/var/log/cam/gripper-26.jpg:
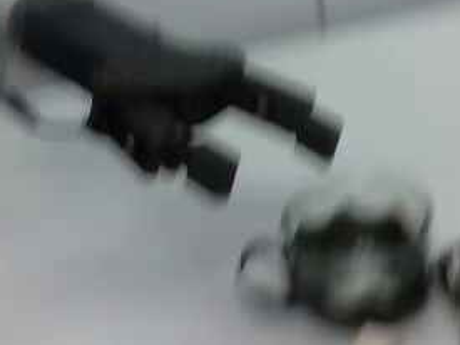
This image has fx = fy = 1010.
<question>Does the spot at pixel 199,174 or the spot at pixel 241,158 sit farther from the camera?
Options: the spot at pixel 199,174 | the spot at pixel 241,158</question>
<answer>the spot at pixel 241,158</answer>
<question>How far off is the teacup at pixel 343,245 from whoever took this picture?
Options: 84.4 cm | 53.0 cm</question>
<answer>53.0 cm</answer>
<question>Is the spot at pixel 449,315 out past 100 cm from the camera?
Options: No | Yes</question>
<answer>No</answer>
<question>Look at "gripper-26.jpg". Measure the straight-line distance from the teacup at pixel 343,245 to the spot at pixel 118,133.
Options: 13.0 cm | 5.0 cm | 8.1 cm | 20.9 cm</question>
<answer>13.0 cm</answer>
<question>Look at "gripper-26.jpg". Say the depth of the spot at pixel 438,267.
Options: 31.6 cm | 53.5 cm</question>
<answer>53.5 cm</answer>
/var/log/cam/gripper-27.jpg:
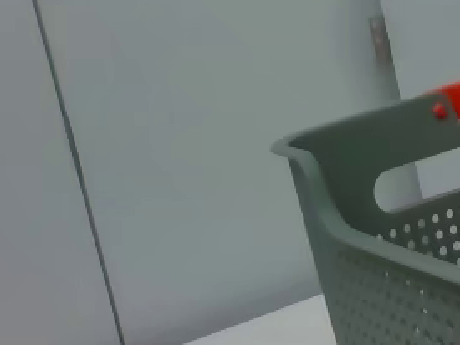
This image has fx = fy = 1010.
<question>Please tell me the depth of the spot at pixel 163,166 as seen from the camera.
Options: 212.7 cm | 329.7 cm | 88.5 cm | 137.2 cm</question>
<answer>88.5 cm</answer>
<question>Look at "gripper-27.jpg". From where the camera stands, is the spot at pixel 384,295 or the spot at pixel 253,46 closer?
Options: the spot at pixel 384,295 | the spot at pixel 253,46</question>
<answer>the spot at pixel 384,295</answer>
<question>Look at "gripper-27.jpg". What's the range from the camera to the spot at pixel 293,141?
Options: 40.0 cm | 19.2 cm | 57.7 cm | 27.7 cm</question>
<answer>57.7 cm</answer>
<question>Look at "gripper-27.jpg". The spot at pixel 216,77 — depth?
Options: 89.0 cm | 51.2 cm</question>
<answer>89.0 cm</answer>
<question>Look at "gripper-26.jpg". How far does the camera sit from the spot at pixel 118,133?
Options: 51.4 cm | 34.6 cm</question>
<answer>51.4 cm</answer>
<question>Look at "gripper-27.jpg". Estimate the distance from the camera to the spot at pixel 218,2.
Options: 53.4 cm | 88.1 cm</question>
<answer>88.1 cm</answer>
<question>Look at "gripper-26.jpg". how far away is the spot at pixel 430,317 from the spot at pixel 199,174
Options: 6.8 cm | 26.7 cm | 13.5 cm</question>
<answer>13.5 cm</answer>
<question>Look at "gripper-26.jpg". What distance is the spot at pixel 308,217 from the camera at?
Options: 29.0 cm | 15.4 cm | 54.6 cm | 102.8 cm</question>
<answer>54.6 cm</answer>
